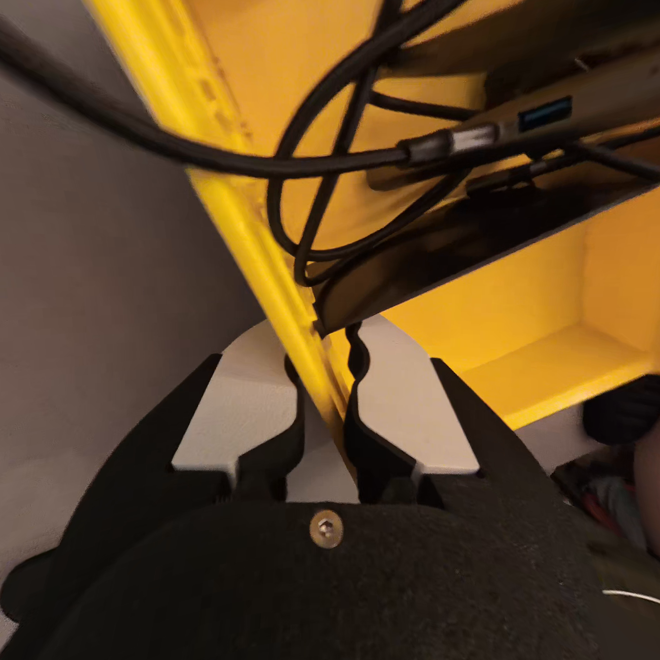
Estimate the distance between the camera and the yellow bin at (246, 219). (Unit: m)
Around 0.065 meters.
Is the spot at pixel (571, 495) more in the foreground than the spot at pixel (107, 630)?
No.
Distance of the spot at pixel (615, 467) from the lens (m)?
Around 1.602 meters.
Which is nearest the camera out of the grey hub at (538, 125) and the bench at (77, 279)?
The grey hub.
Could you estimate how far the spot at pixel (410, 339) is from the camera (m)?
Around 0.103 meters.
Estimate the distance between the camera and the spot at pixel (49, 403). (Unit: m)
Around 0.177 meters.
